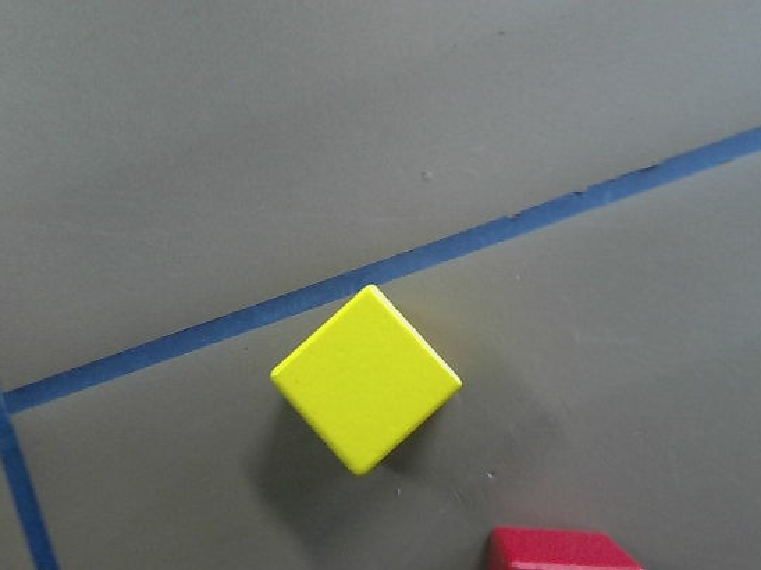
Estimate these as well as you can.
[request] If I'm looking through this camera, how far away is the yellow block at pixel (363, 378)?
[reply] about 22.5 cm
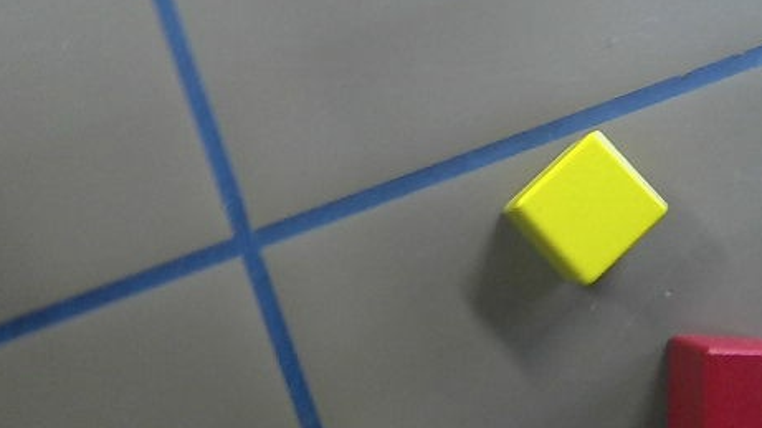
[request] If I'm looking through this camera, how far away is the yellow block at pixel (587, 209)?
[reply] about 33.7 cm
